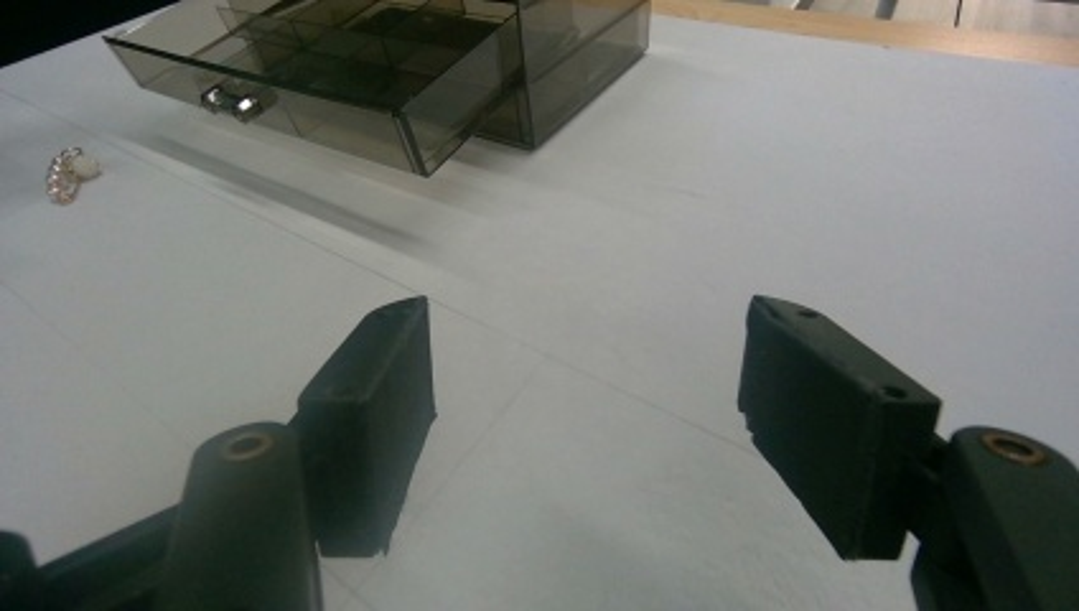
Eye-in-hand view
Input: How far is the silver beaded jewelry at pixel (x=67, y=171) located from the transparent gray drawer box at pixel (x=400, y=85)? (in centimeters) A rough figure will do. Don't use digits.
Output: twenty centimetres
